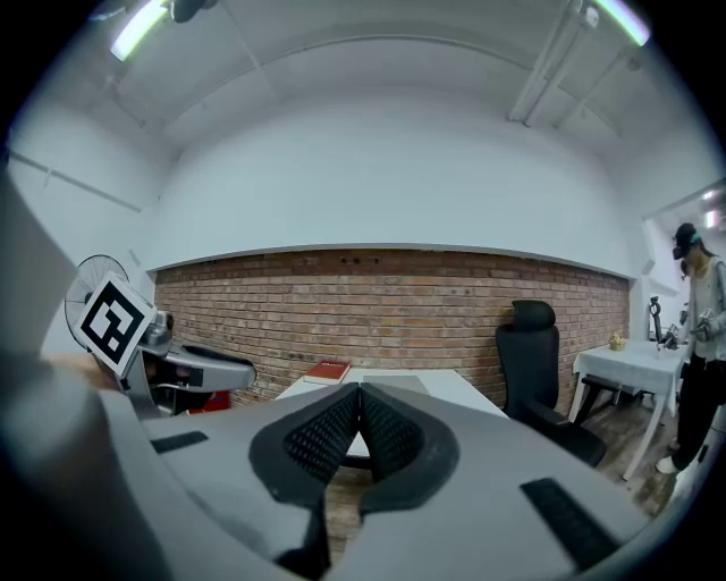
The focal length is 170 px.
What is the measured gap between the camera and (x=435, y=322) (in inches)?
34.16

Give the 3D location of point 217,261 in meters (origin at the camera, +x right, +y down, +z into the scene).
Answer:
(-1.130, -0.227, 1.071)

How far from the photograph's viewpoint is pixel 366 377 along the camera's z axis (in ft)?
2.218

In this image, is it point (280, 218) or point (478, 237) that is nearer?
point (478, 237)

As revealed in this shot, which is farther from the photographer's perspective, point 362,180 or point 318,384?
point 362,180

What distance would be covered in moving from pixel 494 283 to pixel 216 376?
3.784 feet

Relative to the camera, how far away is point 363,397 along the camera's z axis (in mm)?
98

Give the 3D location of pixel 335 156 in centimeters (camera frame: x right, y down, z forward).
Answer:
(-17.8, -82.5, 88.1)

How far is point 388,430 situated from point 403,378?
67.2 centimetres

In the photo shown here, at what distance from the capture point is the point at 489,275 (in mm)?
854

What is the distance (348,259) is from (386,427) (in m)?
0.917

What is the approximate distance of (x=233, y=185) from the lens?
37.76 inches

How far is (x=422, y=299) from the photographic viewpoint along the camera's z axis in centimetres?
88.7

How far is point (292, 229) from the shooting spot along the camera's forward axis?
0.867 meters

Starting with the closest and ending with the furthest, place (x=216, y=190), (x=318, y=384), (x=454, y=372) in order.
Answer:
(x=318, y=384), (x=454, y=372), (x=216, y=190)

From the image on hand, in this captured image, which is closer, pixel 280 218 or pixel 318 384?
pixel 318 384

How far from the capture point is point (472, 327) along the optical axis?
84.1 centimetres

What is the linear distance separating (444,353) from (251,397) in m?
1.273

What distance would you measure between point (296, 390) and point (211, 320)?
3.273ft

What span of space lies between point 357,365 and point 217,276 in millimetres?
1204

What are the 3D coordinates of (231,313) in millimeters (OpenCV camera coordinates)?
(-915, 157, 1010)

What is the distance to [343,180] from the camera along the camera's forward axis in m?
0.860

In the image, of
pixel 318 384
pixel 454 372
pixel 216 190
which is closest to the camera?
pixel 318 384
